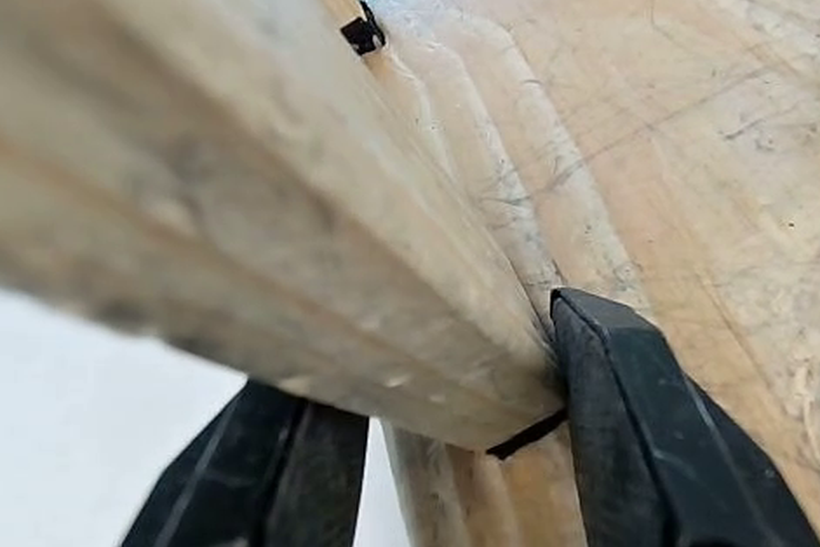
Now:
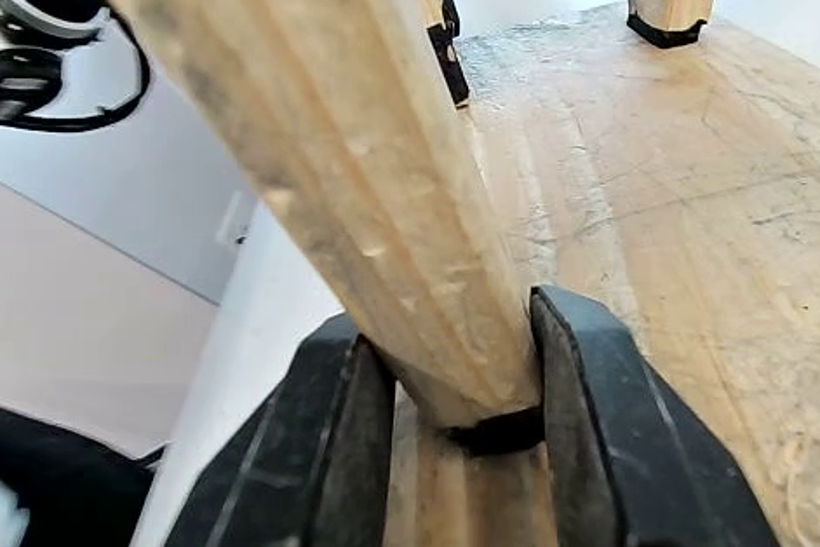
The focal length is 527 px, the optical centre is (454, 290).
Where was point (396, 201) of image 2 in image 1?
moved
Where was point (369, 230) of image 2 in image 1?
moved
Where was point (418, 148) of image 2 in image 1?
moved
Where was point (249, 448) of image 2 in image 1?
on the gripper
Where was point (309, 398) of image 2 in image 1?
on the gripper
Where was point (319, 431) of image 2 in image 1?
on the gripper
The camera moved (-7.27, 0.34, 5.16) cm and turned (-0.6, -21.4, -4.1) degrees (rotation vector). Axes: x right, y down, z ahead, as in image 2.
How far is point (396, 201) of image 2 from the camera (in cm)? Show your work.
Same point in image 1: it moved, so can't triangulate
Estimated depth: about 6.3 cm
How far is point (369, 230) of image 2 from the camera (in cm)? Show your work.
Same point in image 1: it moved, so can't triangulate
Estimated depth: about 6.4 cm
